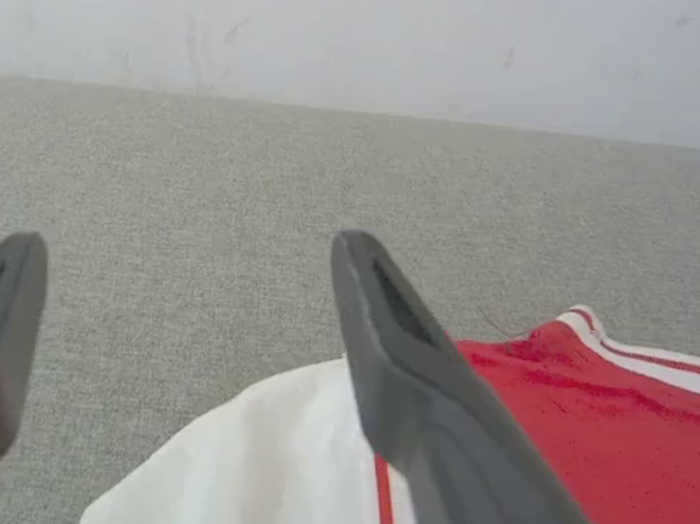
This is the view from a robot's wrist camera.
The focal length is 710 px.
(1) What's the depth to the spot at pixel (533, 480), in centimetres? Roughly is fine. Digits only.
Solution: 7
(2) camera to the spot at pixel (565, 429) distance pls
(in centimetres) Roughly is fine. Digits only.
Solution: 26
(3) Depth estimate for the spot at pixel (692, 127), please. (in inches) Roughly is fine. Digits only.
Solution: 26
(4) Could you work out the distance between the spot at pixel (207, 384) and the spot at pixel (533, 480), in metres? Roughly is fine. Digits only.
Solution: 0.19
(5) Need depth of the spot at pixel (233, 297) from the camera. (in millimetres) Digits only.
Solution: 284
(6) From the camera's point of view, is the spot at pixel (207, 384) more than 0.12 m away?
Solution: yes
